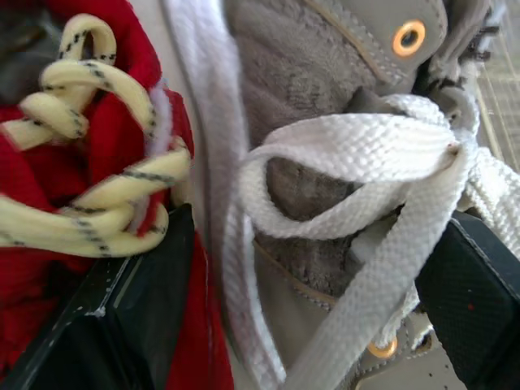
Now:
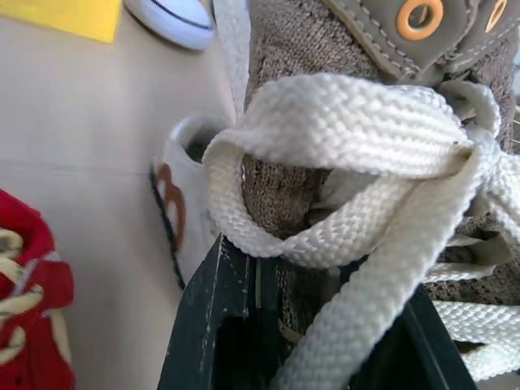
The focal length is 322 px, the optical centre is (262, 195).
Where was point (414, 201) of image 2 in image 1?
moved
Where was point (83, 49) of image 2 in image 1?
out of view
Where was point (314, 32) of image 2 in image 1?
moved
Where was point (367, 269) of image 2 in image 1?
on the gripper
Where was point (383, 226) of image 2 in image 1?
moved
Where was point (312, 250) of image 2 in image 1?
moved
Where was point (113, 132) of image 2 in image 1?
out of view
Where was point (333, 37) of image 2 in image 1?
moved
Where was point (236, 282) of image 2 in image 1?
moved
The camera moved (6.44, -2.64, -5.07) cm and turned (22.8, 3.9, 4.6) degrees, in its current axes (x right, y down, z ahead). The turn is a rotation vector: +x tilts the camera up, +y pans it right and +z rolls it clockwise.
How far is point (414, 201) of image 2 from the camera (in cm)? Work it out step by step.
Same point in image 1: it moved, so can't triangulate
Depth ≈ 6.0 cm
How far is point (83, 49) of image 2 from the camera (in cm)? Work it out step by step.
Same point in image 1: out of view, so can't triangulate
Depth ≈ 28.5 cm
